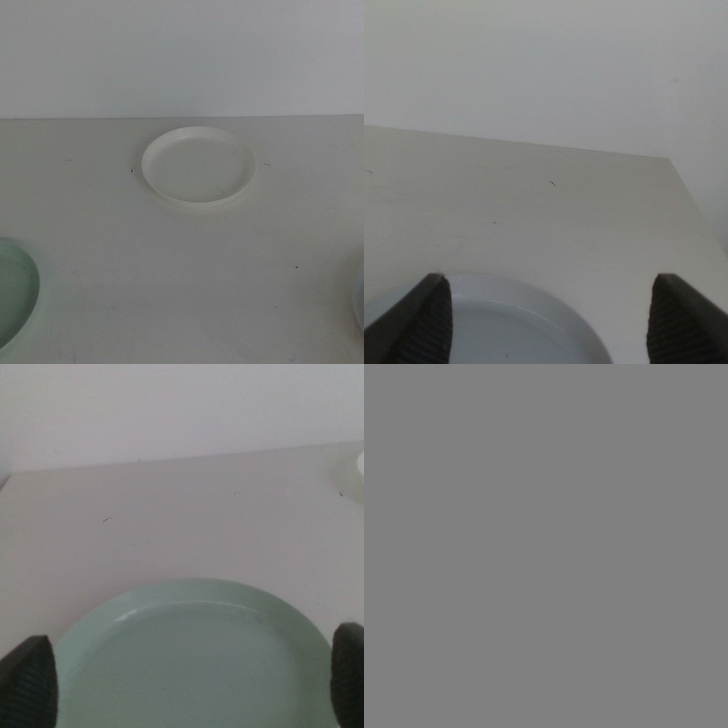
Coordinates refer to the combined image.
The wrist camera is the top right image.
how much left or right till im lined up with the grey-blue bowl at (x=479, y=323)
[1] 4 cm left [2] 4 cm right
1
